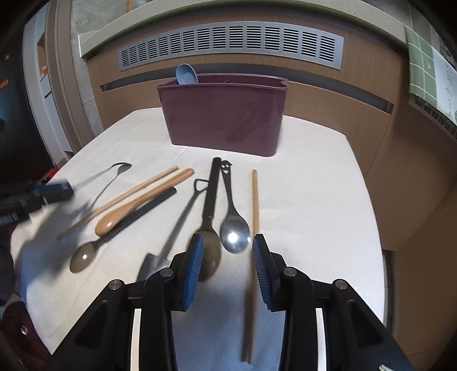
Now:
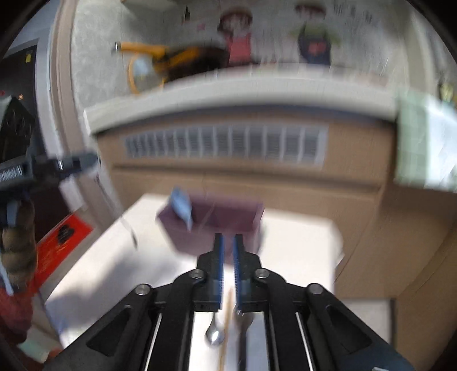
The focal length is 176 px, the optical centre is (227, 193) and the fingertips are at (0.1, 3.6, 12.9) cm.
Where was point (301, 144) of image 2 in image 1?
[318, 44]
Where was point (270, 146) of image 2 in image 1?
[286, 43]
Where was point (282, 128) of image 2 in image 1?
[299, 27]
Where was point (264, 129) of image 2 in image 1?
[282, 27]
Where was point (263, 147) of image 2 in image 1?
[279, 43]
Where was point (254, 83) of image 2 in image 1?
out of view
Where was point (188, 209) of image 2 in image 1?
[195, 81]
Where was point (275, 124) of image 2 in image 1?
[292, 24]
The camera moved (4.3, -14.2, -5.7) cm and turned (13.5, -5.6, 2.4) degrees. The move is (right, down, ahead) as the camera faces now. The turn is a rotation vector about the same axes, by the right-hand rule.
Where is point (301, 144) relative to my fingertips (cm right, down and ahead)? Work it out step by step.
Same point in image 1: (318, 44)
Lens distortion: too large to triangulate
Estimated depth ≈ 31.2 cm
Right of the camera ≈ 14.4 cm
Down from the camera ≈ -9.7 cm
Offset = (right, down, depth) − fingertips = (14.4, -9.7, 31.2) − (0.1, 3.6, 12.9) = (14.3, -13.3, 18.3) cm
Between the fingers? no
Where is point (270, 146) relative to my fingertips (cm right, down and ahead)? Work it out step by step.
Same point in image 1: (286, 43)
Lens distortion: too large to triangulate
Estimated depth ≈ 33.9 cm
Right of the camera ≈ 8.6 cm
Down from the camera ≈ -9.6 cm
Offset = (right, down, depth) − fingertips = (8.6, -9.6, 33.9) − (0.1, 3.6, 12.9) = (8.5, -13.2, 21.0) cm
Between the fingers? no
